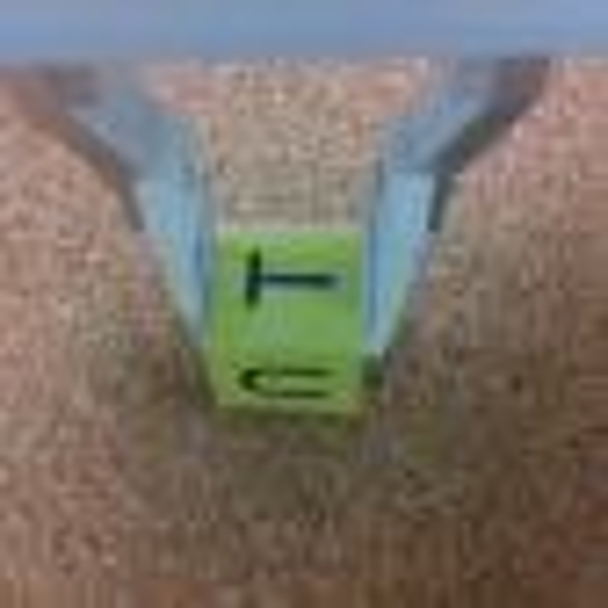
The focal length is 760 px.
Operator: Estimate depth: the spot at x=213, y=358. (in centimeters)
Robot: I'd say 18.1 centimeters.
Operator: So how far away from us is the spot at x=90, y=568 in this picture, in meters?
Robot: The spot at x=90, y=568 sits about 0.179 meters away.
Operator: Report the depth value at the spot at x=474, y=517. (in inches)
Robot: The depth is 7.1 inches.
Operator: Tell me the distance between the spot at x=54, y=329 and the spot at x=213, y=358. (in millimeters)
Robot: I'd say 59 millimeters.
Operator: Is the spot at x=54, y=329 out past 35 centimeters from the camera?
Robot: No
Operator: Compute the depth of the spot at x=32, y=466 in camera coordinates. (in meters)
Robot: The camera is 0.192 meters from the spot at x=32, y=466.
